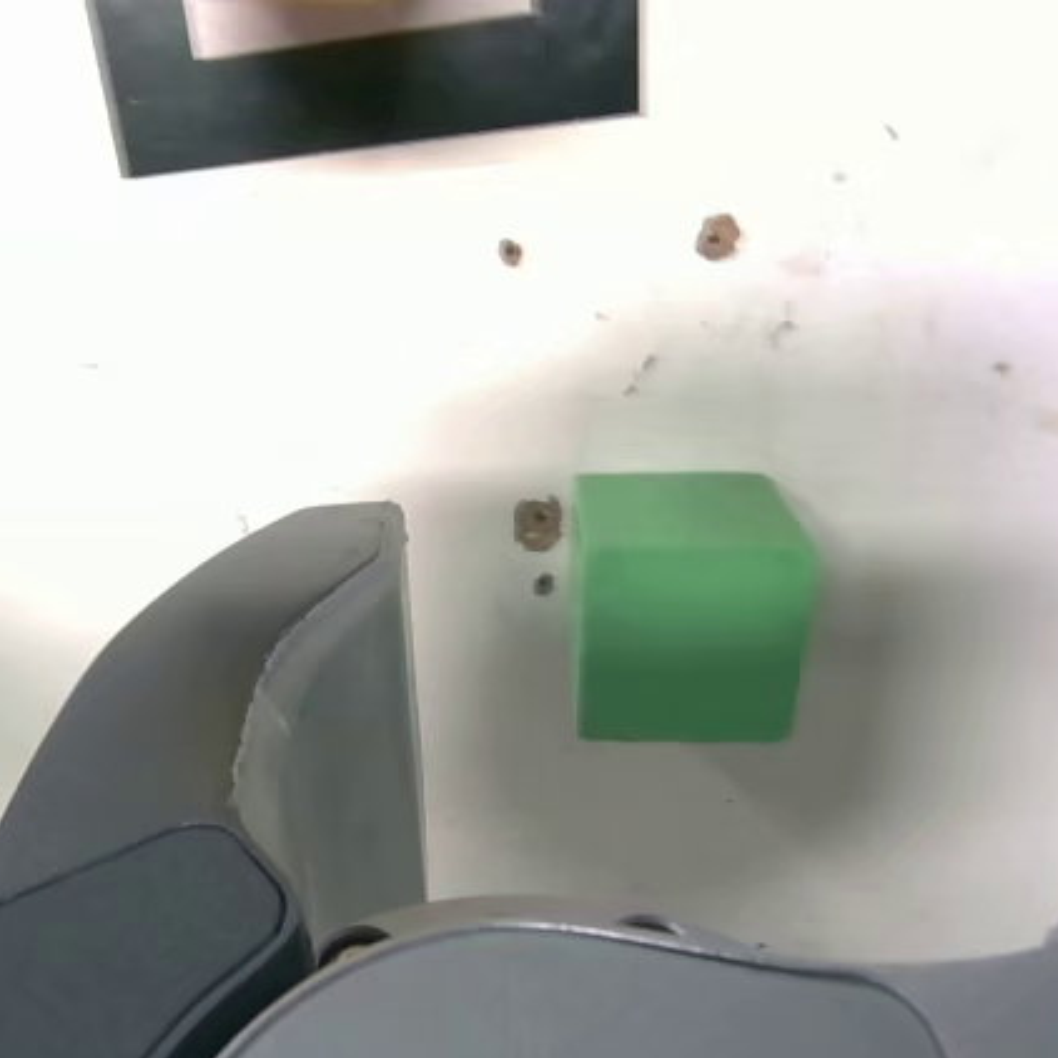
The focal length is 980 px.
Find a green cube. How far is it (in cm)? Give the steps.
Location: (688, 610)
Endpoints: (575, 607), (816, 607)
Size in pixels = 816 - 575 = 241 px
Actual size ≈ 4.0 cm
Distance = focal length * actual size / size in pixels = 980 * 4.0 / 241 = 16.3 cm
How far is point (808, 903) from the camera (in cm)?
24.6
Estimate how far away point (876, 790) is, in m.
0.229
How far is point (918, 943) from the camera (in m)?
0.248
